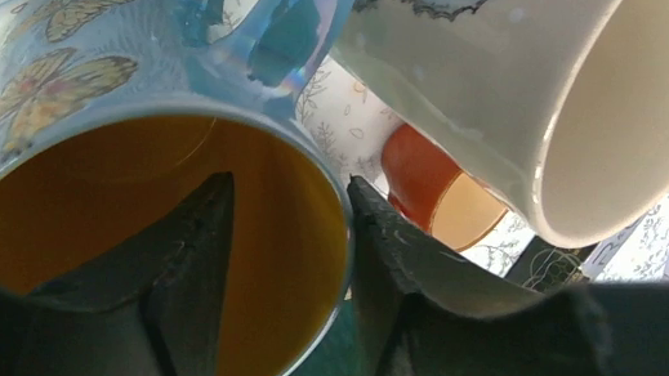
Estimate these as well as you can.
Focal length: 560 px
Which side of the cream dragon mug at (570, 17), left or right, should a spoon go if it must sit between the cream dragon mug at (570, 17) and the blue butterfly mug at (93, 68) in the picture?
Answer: Left.
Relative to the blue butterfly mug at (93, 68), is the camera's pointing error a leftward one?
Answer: No.
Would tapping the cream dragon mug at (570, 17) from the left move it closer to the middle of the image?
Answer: No.
